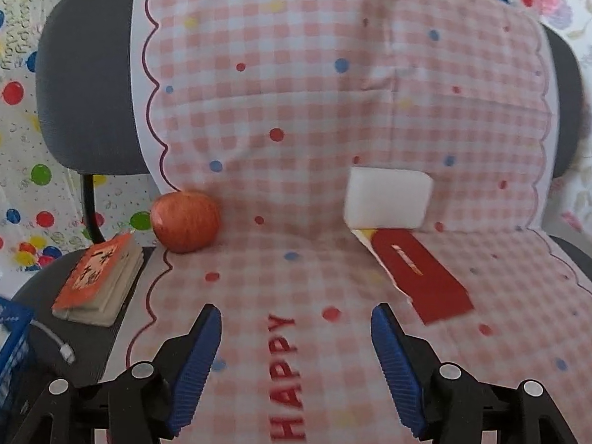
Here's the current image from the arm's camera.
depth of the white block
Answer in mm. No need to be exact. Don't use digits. three hundred forty-three millimetres
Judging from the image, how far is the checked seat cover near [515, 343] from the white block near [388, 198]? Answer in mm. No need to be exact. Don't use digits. two hundred fourteen millimetres
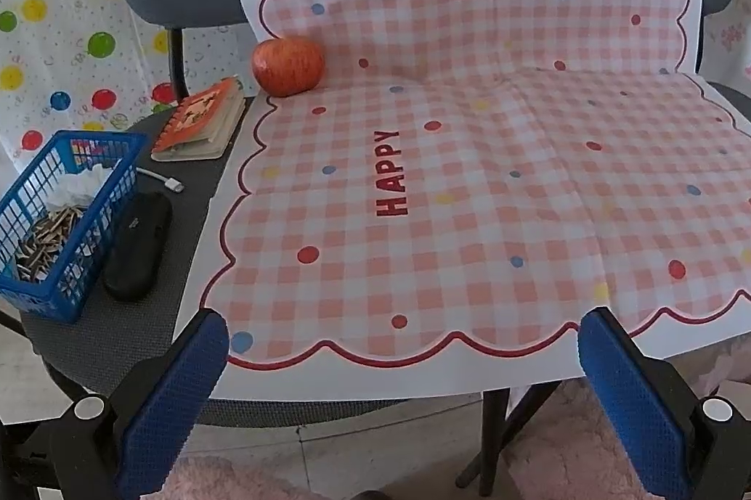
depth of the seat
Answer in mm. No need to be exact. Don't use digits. two hundred fifty millimetres
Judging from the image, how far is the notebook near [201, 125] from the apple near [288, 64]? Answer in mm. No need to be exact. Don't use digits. one hundred twenty millimetres
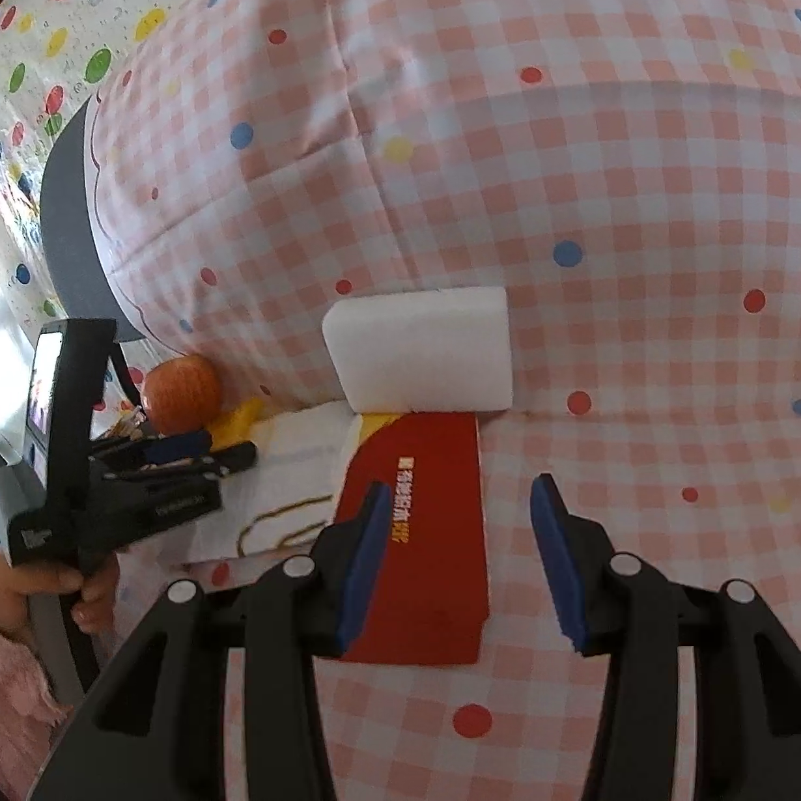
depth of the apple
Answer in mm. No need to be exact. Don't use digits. two hundred seventy-eight millimetres
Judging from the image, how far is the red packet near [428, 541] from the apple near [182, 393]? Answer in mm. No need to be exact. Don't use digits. two hundred forty-eight millimetres
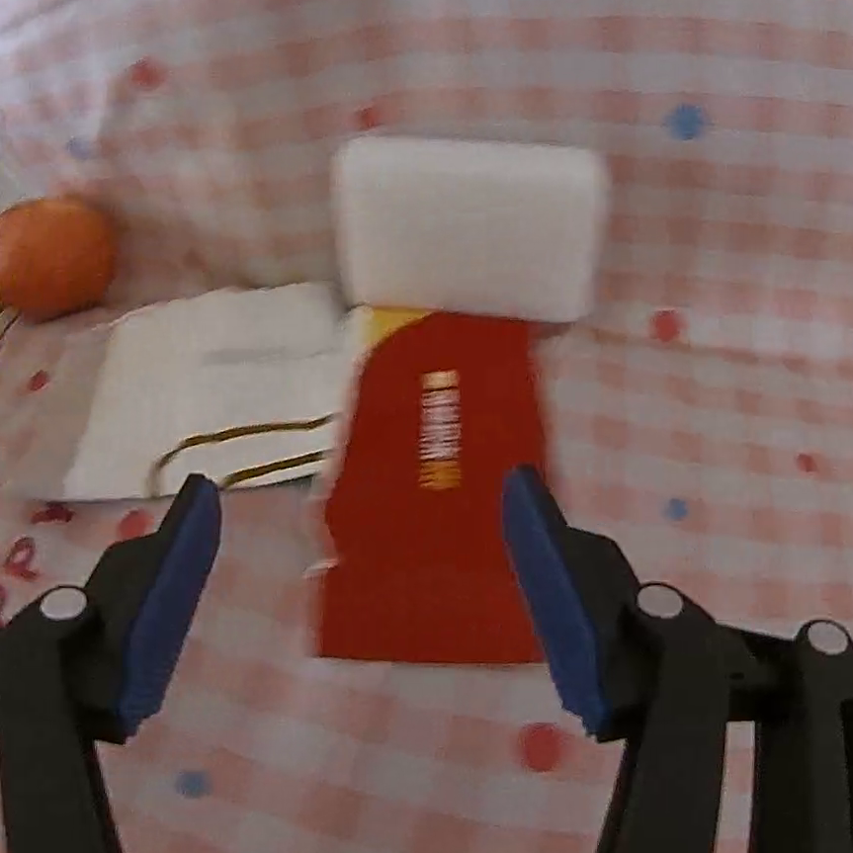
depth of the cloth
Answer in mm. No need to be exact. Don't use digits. two hundred twenty-seven millimetres
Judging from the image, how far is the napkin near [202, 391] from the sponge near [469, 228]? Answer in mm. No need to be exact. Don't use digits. one hundred twenty-six millimetres
